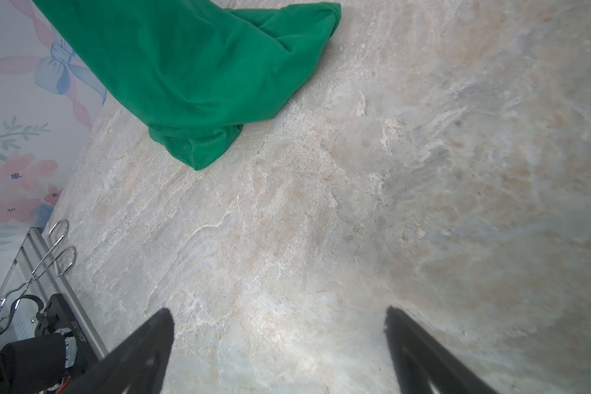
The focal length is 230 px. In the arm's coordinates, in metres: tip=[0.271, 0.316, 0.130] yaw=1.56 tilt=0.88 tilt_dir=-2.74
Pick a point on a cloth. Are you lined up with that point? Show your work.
Cloth: pixel (204, 67)
Going straight down, the gripper lands at: (341, 293)
Gap right in the picture ≈ -0.108 m
Gap up in the picture ≈ 0.210 m
Picture right, in the arm's axes = (cos(yaw), sin(yaw)) = (cos(1.56), sin(1.56)) = (0.011, 1.000)
Picture up, in the arm's axes = (-sin(yaw), cos(yaw)) = (-1.000, 0.011)
Move = gap right * picture right + gap up * picture up = -0.108 * (0.011, 1.000) + 0.210 * (-1.000, 0.011) = (-0.211, -0.106) m
Goal = tip + move = (0.271, 0.316) + (-0.211, -0.106) = (0.060, 0.210) m
Length of the move = sqrt((-0.211)^2 + (-0.106)^2) = 0.236 m
Lined up (within 0.02 m)? 0.236 >= 0.02, so no
